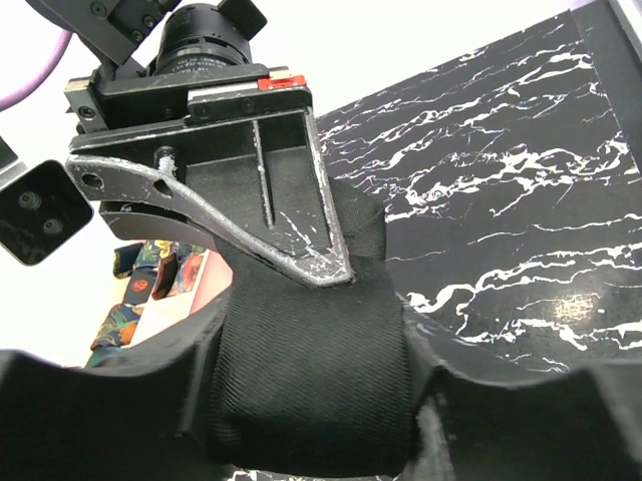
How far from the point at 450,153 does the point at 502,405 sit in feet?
1.464

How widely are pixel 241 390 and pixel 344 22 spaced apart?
0.627m

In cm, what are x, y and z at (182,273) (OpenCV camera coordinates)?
(-18.4, 3.8, 51.1)

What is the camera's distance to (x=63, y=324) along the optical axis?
1.846 ft

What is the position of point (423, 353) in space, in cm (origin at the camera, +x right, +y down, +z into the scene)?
(2.6, 2.8, 9.9)

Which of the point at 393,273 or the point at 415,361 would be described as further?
the point at 393,273

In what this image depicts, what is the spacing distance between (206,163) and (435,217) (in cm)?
31.6

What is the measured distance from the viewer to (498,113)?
1.530 ft

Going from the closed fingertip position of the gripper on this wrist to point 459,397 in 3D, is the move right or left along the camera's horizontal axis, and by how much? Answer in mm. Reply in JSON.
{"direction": "right", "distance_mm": 31}

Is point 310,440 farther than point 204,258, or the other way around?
point 204,258

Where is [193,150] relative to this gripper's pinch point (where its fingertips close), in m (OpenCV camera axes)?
(-0.051, -0.058, 0.011)

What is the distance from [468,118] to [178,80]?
16.47 inches

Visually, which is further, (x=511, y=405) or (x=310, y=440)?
(x=310, y=440)

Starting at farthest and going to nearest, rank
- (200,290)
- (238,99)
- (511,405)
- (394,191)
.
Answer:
(394,191) > (200,290) > (238,99) > (511,405)

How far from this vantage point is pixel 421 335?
0.354 feet

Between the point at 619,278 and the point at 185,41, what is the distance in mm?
342

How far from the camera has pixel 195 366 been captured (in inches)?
3.81

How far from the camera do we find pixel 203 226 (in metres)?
0.164

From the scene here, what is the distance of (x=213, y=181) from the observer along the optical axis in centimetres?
15.8

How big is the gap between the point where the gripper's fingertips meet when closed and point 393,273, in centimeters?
28.0

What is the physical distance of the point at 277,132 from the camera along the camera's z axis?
0.163 m

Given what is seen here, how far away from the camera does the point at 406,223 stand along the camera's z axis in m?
0.447

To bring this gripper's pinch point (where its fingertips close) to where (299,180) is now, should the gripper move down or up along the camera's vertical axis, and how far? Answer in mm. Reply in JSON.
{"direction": "up", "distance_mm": 44}

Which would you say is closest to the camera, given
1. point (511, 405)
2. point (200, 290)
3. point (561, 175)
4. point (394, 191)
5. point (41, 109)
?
point (511, 405)

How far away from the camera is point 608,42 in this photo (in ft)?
1.433

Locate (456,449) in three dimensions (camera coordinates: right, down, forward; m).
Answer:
(0.030, 0.045, 0.085)

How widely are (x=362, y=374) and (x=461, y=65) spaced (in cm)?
58.2
